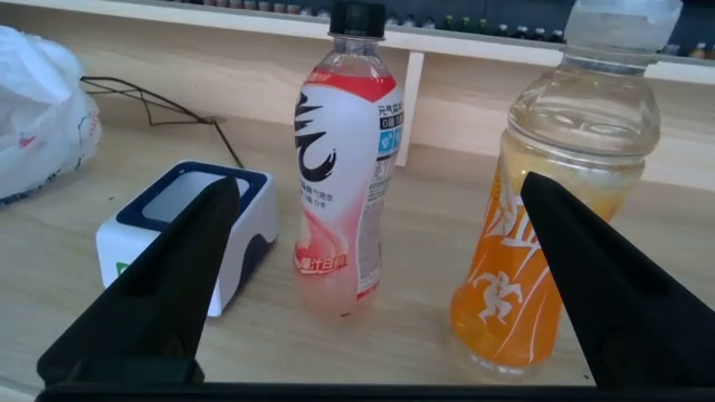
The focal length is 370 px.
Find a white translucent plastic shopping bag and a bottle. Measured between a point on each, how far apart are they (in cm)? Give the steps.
White translucent plastic shopping bag: at (50, 128), depth ≈ 37.7 cm
Bottle: at (349, 107), depth ≈ 18.4 cm
Offset in the image plane ≈ 31.9 cm
Depth offset = 37.7 − 18.4 = 19.3 cm
Straight-line distance = √(offset in the image plane² + depth offset²) = √(31.9² + 19.3²) = 37.3 cm
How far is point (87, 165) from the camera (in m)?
0.44
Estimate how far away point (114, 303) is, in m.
0.07
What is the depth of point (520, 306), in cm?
20.4
